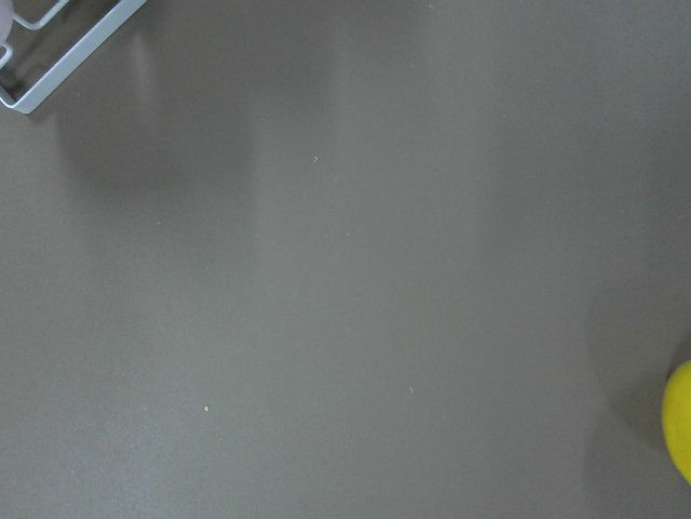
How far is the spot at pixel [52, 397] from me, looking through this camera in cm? 31.3 cm
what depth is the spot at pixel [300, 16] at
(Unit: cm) 29.9 cm
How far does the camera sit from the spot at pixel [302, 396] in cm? 30.7 cm
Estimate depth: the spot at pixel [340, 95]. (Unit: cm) 29.9 cm
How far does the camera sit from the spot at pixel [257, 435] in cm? 30.9 cm
